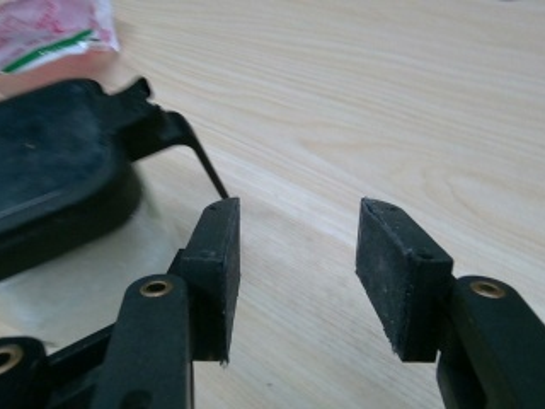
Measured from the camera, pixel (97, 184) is 11.4cm away.
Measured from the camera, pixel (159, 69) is 31.7cm away.
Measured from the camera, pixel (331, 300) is 17.3cm away.
